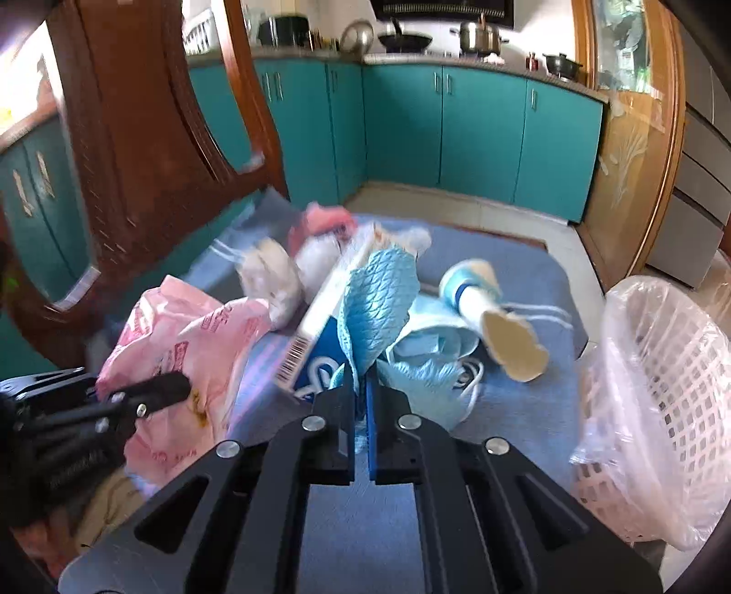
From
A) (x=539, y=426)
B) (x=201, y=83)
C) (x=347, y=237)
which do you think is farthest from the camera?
(x=201, y=83)

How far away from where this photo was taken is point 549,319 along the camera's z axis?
211mm

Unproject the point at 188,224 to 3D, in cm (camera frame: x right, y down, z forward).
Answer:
(-19.5, -8.2, 26.4)

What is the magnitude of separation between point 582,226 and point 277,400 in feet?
5.411

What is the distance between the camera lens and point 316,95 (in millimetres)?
895

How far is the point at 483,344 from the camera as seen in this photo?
186 mm

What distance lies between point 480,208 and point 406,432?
4.893 feet

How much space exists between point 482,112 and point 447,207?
1.781ft

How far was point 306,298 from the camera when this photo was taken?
22.1 centimetres

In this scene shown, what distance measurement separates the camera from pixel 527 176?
116.5 cm

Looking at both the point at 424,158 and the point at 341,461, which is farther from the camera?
the point at 424,158

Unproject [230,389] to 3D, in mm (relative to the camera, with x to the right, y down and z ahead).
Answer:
(-76, 54, 144)

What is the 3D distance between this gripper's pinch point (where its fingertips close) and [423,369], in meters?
0.042

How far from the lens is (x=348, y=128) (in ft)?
3.918

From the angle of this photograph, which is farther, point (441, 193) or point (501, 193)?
point (441, 193)

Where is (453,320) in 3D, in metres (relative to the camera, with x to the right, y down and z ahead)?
(0.057, 0.015, 0.167)

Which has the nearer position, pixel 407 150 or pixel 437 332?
pixel 437 332

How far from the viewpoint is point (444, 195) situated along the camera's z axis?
1450mm

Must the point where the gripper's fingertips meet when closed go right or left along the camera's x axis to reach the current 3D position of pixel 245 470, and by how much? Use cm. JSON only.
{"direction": "left", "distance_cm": 3.3}

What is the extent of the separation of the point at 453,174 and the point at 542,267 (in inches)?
50.16

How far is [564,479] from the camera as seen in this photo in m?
0.114

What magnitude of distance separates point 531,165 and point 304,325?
4.856 ft

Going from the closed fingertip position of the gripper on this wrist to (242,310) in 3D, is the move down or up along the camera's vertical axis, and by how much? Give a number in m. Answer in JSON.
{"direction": "up", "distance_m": 0.029}

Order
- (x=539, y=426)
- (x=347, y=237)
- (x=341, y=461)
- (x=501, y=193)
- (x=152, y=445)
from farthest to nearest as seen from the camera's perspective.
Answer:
(x=501, y=193) > (x=347, y=237) > (x=539, y=426) > (x=152, y=445) > (x=341, y=461)

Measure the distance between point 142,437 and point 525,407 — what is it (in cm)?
23.9

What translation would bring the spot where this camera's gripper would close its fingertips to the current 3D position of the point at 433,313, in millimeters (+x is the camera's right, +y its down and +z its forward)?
(44, -26, 43)

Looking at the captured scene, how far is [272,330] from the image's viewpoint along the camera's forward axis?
229mm
